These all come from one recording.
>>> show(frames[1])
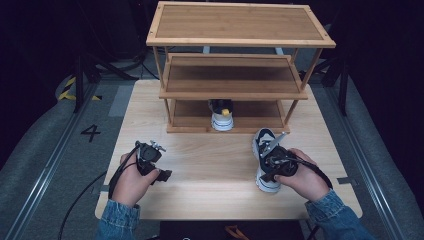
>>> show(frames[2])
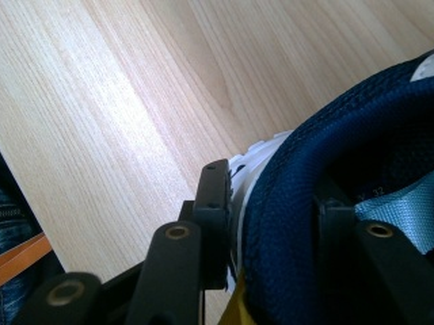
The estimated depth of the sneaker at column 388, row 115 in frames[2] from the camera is 0.066 m.
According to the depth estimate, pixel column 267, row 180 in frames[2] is 0.072 m from the camera.
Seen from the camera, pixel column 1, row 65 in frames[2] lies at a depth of 0.174 m.
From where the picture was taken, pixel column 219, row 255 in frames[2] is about 0.078 m away.
